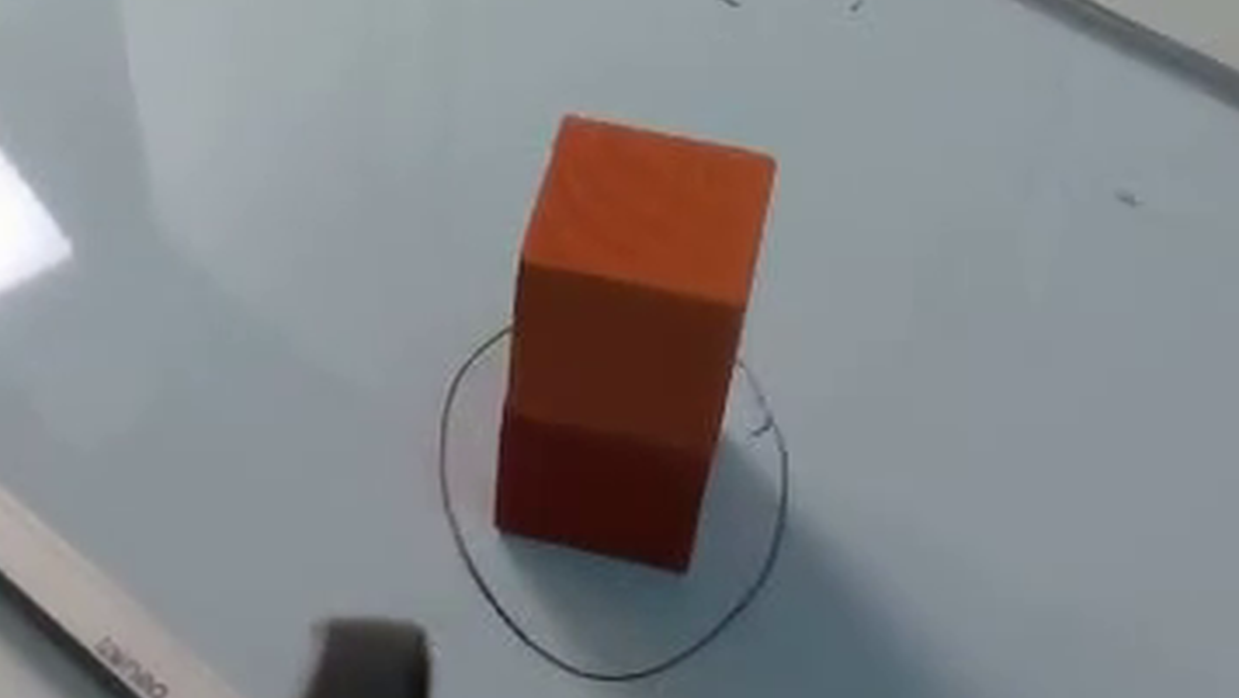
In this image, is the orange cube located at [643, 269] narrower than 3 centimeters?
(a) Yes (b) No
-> b
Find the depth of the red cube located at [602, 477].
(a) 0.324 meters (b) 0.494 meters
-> b
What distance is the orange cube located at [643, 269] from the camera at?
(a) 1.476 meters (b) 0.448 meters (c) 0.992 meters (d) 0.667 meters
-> b
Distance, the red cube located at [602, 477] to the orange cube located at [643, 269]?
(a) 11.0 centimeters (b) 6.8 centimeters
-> b
